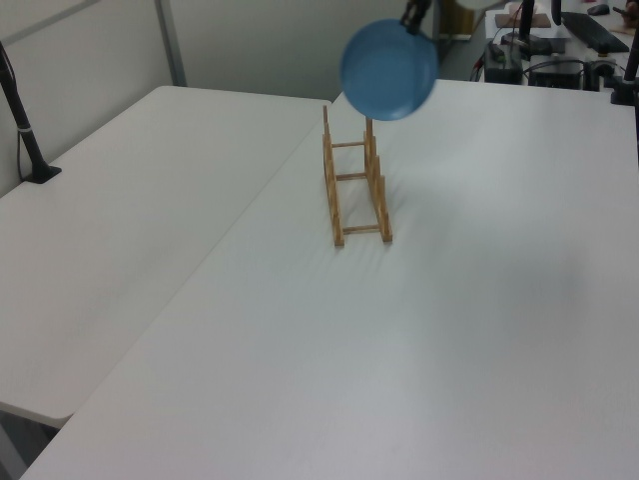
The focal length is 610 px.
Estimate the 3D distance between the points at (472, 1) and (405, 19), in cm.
22.5
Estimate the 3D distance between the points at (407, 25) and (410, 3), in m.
0.04
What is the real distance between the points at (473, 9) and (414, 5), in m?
0.20
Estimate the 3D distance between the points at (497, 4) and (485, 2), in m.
0.02
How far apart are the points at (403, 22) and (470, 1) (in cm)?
22.4
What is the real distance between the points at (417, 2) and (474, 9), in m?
0.19
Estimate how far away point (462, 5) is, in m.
0.93
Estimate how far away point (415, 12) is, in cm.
111.5
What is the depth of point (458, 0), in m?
0.93
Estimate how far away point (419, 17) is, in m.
1.16
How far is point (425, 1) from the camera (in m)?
1.09
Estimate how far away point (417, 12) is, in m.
1.12
